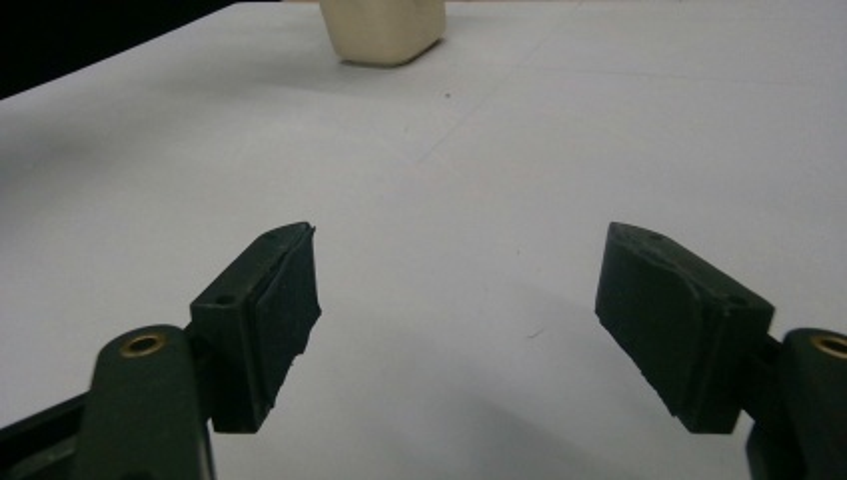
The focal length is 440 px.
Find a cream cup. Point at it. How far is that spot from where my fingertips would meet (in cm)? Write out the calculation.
Where the fingertips would meet: pixel (457, 265), depth ≈ 11.2 cm
Cream cup: pixel (384, 31), depth ≈ 31.8 cm
Forward = object depth - fingertip depth = 31.8 - 11.2 = 20.6 cm
Right of the fingertips ≈ -3.7 cm
Down from the fingertips ≈ -16.0 cm
Distance = sqrt(forward^2 + right^2 + down^2) = sqrt(20.6^2 + (-3.7)^2 + (-16.0)^2) = 26.3 cm
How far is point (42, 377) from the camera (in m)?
0.167
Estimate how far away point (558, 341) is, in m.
0.143
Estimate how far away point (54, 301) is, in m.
0.199
